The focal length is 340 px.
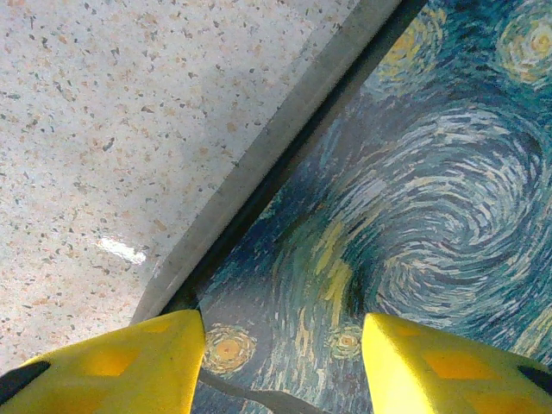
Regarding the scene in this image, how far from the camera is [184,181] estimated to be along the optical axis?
16.4 cm

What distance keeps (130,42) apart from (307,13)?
7.8 centimetres

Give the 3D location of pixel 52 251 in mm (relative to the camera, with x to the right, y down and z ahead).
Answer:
(-113, 23, 167)

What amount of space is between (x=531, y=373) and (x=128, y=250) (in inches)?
6.51

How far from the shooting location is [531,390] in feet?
0.194

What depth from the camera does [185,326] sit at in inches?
3.28

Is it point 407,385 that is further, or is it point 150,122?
point 150,122

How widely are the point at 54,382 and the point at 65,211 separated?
0.122m

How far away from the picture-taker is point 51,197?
0.521 ft

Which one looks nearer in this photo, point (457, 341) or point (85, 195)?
point (457, 341)

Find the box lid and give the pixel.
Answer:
(414, 198)

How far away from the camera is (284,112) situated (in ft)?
0.525

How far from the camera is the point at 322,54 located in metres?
0.154

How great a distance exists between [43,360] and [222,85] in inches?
4.88

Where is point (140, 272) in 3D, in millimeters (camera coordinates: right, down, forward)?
(-72, 35, 177)

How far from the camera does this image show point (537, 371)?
2.55 inches

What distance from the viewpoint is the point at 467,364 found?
0.068 m
